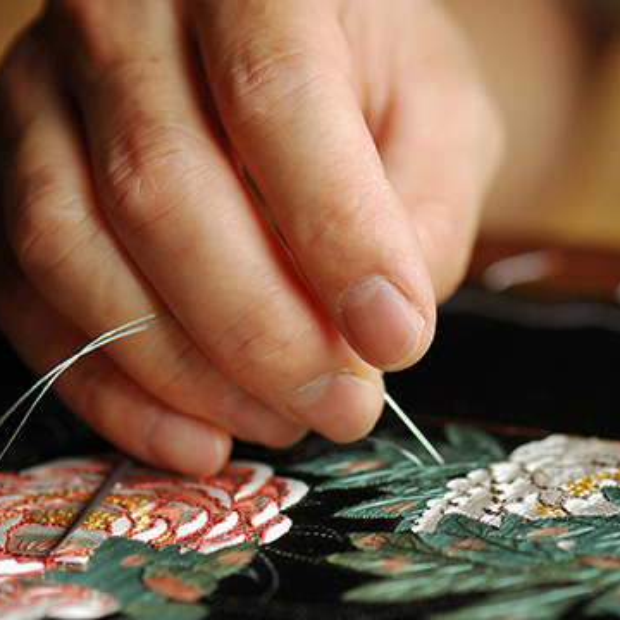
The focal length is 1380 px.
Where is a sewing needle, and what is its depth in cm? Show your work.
Pixel: (95, 500)
Opposite edges: (52, 553), (130, 457)
Size in the image = √((130 - 52)² + (553 - 457)²) = 124 px
Real size ≈ 1.8 cm
Distance = focal length · real size / size in the image = 1380 · 1.8 / 124 = 20.0 cm
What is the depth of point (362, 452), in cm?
21.0
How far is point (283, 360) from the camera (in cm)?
19.0
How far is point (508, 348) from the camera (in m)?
0.259
